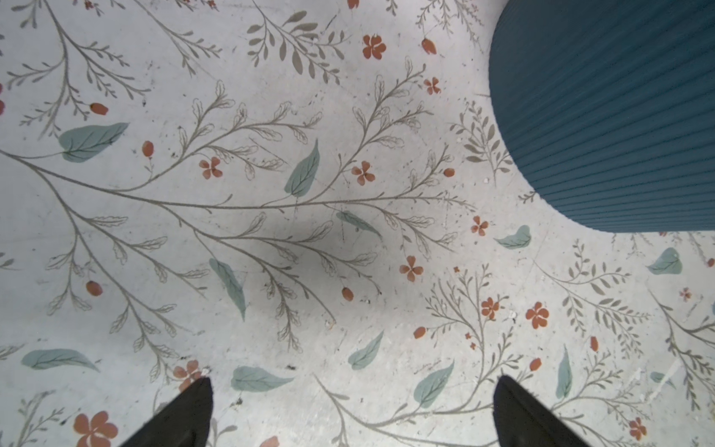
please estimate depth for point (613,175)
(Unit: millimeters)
Point (613,175) sits about 154 mm away.
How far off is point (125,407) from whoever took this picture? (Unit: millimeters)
Its depth is about 136 mm.
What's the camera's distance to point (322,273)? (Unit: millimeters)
Looks like 165 mm.
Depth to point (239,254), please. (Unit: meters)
About 0.16 m.
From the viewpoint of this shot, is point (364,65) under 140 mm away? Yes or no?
No
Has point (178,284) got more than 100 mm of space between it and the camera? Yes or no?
Yes
